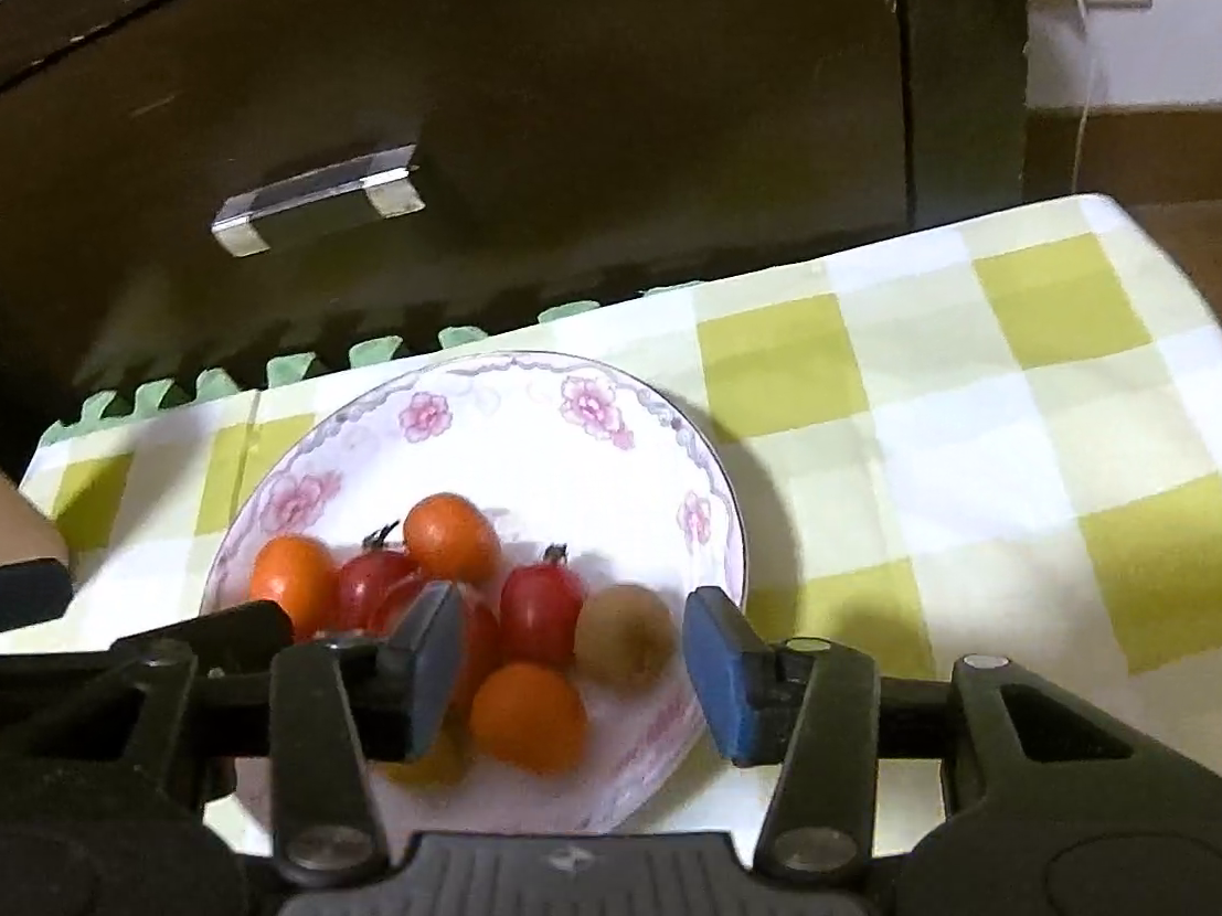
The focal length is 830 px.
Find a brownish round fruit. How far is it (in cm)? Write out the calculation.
Position in the image: (627, 640)
Opposite edges: (626, 584), (626, 690)
Span in the image = 690 - 584 = 106 px
Physical span ~ 2.9 cm
Distance from the camera = focal length * physical span / span in the image = 830 * 2.9 / 106 = 22.7 cm
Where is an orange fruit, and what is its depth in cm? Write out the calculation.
Position in the image: (529, 720)
Opposite edges: (475, 698), (587, 735)
Span in the image = sqrt((587 - 475)**2 + (735 - 698)**2) = 118 px
Physical span ~ 3.1 cm
Distance from the camera = focal length * physical span / span in the image = 830 * 3.1 / 118 = 21.8 cm
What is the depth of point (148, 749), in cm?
6.8
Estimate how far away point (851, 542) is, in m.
0.241
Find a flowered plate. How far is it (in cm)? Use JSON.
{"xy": [560, 446], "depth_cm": 28.3}
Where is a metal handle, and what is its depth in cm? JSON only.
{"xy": [375, 187], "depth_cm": 28.5}
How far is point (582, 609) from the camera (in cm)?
22.5
